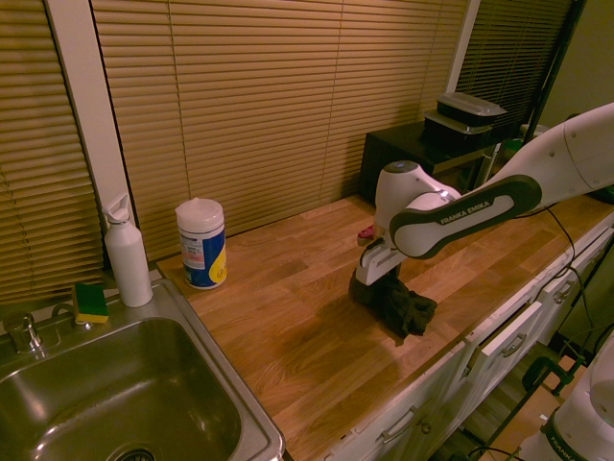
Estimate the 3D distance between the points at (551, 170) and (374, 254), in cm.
36.7
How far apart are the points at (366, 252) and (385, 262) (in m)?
0.07
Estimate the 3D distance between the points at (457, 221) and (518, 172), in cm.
11.5
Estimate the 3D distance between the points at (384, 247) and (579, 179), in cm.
38.5
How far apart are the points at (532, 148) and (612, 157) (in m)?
0.10
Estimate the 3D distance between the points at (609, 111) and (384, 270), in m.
0.49
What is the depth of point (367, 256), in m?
0.82
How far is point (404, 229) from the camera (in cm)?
68.1
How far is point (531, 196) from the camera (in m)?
0.56
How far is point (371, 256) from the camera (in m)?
0.82
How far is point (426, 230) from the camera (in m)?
0.66
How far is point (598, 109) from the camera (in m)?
0.52
